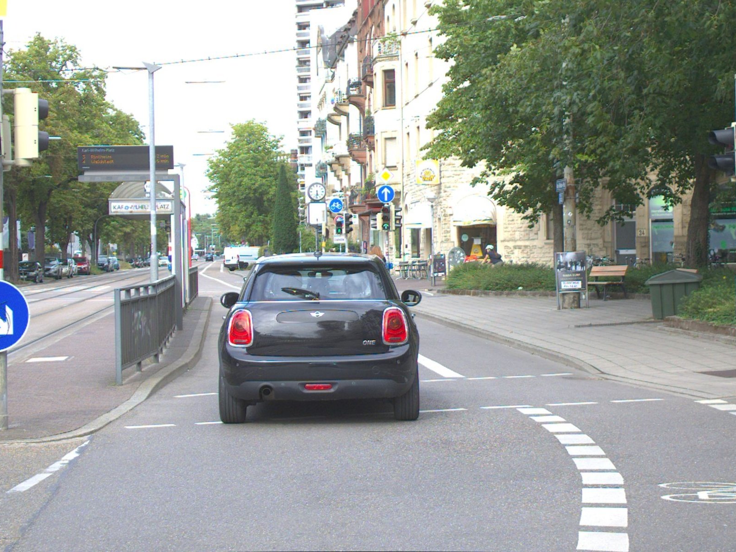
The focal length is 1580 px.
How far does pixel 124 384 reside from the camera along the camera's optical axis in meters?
16.6

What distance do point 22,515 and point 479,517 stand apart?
2.59 meters

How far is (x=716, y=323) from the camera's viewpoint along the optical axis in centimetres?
2382

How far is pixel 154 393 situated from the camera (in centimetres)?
1624

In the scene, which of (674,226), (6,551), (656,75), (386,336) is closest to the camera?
(6,551)

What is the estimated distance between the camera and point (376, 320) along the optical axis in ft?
41.4

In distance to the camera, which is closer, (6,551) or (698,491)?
(6,551)

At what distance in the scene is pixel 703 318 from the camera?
82.1 ft

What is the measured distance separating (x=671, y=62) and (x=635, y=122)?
14.4 ft

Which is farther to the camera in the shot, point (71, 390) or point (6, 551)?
point (71, 390)

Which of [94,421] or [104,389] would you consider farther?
[104,389]

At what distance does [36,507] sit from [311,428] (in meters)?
3.96

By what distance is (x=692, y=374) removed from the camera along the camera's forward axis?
62.3 feet

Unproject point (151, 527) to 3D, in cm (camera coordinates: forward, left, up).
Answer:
(855, 117, -136)

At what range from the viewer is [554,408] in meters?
14.5

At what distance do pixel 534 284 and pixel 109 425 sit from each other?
3125 centimetres

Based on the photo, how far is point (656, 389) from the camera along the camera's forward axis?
1688 centimetres

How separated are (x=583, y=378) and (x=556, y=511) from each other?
10609mm

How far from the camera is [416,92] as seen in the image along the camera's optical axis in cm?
7980

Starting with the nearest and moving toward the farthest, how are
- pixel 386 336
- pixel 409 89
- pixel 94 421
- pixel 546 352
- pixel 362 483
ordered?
pixel 362 483 < pixel 386 336 < pixel 94 421 < pixel 546 352 < pixel 409 89

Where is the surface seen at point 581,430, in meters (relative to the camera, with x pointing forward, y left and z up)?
(12.69, -1.72, -1.23)

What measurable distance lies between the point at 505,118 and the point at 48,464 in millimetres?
31954

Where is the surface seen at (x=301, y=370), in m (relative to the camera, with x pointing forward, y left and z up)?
(12.34, 0.52, -0.73)
